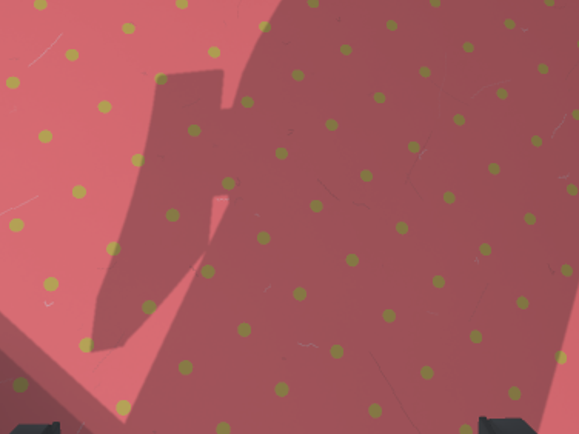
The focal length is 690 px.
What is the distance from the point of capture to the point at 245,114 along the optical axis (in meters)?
0.178

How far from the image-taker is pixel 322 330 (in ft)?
0.551

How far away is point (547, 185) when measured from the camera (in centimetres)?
19.2

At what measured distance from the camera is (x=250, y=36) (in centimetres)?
18.4

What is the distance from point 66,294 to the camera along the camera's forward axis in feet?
0.513

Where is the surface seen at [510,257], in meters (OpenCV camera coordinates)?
(0.057, 0.011, 0.184)

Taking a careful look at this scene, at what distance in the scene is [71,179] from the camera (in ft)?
0.537

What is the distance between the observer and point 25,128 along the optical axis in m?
0.164

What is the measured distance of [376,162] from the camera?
0.183 meters

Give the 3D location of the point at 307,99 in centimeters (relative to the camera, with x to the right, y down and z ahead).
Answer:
(0.5, -3.1, 18.3)

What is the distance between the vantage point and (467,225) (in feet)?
0.603

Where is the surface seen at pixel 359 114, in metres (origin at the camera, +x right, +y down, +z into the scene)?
(0.019, -0.027, 0.186)
